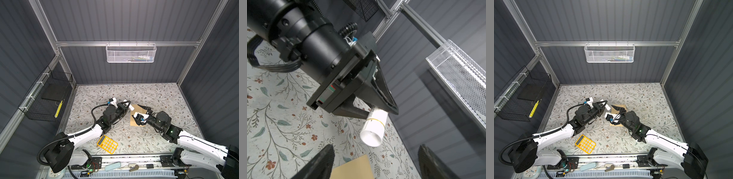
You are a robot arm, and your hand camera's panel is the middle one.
Move the jaws to point at the white cylindrical glue stick at pixel column 373, row 128: how far each way?
Answer: 2 mm to the left, then 5 mm up
